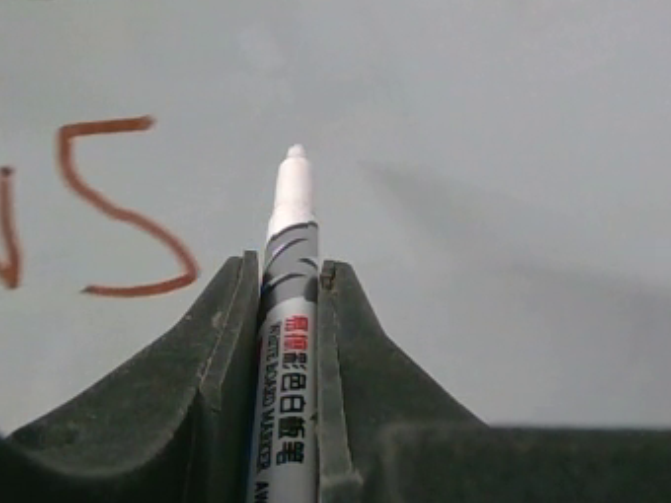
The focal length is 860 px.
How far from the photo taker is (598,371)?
0.895ft

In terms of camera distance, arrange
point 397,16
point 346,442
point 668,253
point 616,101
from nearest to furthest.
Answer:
point 346,442 < point 397,16 < point 616,101 < point 668,253

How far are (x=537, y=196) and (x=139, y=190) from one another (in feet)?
0.35

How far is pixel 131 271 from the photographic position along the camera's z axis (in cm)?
23.0

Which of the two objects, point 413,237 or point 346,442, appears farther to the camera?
point 413,237

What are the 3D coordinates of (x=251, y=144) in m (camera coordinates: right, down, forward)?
(-0.021, -0.027, 0.215)

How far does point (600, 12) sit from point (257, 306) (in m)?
0.13

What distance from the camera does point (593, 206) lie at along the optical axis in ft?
0.79

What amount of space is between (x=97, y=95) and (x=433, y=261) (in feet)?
0.33

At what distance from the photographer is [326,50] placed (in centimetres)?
20.5

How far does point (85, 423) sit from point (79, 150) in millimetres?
142

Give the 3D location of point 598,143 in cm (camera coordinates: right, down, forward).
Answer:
(7.1, -2.9, 23.0)

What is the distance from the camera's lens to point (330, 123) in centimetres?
21.5

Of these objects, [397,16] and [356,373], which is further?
[397,16]

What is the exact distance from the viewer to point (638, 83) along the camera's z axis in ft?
0.73

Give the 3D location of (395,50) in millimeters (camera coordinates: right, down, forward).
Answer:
(15, -50, 207)

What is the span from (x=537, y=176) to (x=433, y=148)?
31 millimetres

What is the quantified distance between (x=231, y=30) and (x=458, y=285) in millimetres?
98

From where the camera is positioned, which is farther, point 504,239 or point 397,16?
point 504,239

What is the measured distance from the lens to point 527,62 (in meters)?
0.21

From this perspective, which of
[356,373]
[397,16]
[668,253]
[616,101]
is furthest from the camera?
[668,253]

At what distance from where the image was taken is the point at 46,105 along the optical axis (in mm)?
203

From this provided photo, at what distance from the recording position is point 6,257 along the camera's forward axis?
0.730 feet
